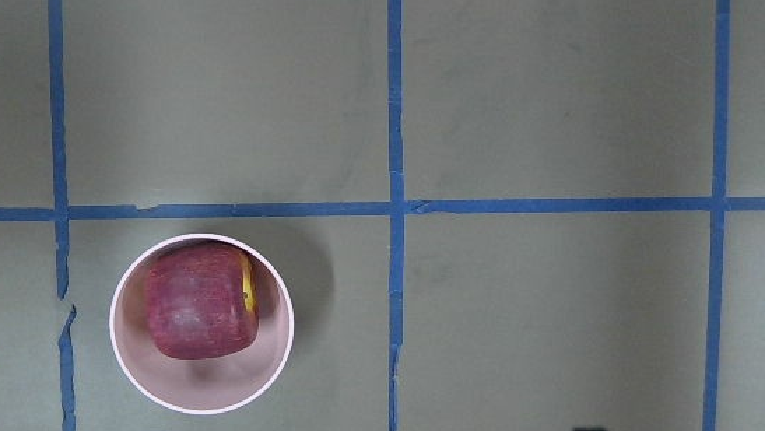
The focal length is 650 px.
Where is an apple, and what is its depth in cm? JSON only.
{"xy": [200, 284], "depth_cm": 41.5}
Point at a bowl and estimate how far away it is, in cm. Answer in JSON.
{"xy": [210, 385], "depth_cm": 45.1}
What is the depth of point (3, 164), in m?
0.465
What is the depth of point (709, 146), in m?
0.468
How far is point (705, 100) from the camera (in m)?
0.465
